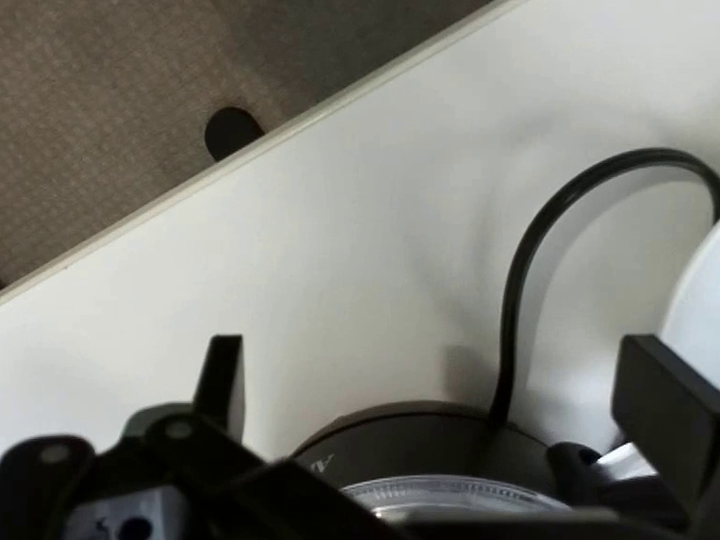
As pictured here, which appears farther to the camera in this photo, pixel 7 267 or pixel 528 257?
pixel 7 267

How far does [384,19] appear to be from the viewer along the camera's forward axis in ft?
3.082

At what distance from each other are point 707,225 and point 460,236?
0.269 feet

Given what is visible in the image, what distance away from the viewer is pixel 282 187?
24.3cm

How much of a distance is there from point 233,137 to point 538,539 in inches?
37.69

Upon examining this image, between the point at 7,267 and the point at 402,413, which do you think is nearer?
the point at 402,413

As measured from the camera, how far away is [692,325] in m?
0.240

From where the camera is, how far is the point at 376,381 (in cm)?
28.1

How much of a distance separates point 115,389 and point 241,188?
0.110 meters

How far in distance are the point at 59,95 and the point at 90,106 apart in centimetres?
4.7

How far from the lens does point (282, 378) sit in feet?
0.926

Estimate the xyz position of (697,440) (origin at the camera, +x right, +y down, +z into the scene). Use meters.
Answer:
(0.062, 0.032, 0.133)

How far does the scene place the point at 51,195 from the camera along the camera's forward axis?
1076 mm

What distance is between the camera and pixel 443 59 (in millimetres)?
224

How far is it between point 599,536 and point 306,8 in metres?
0.931

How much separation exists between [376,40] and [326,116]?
766 millimetres

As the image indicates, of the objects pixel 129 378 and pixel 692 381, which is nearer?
pixel 692 381

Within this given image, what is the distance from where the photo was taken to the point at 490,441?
0.821 ft

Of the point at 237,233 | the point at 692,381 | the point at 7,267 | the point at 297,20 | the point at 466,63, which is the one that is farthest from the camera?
the point at 7,267

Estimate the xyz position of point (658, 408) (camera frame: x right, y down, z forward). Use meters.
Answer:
(0.060, 0.028, 0.146)

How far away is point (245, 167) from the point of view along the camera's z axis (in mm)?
240

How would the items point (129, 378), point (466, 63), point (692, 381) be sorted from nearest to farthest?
1. point (692, 381)
2. point (466, 63)
3. point (129, 378)

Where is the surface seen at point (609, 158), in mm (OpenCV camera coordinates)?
(77, -35, 223)
